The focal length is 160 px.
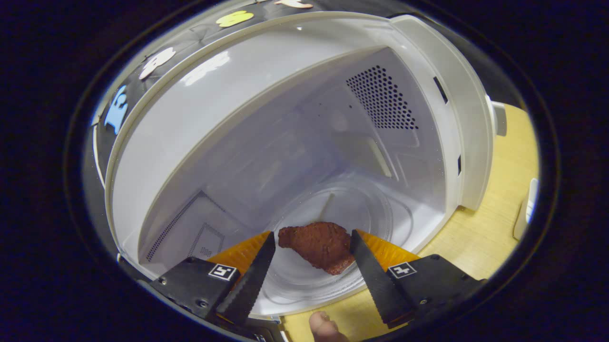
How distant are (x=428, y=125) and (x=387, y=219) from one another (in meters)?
0.136

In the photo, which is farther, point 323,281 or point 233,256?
point 323,281

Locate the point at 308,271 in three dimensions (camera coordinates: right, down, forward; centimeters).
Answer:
(0.3, 14.9, 16.7)

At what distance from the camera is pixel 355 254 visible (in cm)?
12.1

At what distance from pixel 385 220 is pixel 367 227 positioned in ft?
0.086

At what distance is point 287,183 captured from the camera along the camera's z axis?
0.330 m

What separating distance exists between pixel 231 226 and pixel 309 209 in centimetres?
17.9

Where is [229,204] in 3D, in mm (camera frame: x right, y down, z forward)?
(-163, 72, 291)

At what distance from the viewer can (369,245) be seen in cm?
10.2

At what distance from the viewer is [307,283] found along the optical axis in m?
0.148

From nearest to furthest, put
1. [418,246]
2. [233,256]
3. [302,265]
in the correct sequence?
[233,256] → [418,246] → [302,265]

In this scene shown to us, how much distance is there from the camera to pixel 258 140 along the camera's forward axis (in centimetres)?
28.2

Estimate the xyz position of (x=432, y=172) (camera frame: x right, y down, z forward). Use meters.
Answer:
(0.112, -0.002, 0.101)

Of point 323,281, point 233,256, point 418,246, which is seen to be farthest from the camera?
point 323,281

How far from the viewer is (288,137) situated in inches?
11.75

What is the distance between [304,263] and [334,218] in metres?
0.090

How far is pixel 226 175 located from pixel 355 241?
0.866 ft

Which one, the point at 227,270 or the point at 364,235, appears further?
the point at 364,235

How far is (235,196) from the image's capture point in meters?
0.294

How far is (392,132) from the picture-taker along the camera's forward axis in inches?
4.70

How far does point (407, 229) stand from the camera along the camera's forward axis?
135 millimetres

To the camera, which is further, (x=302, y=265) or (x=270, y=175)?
(x=270, y=175)

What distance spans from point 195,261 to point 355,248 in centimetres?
13.5
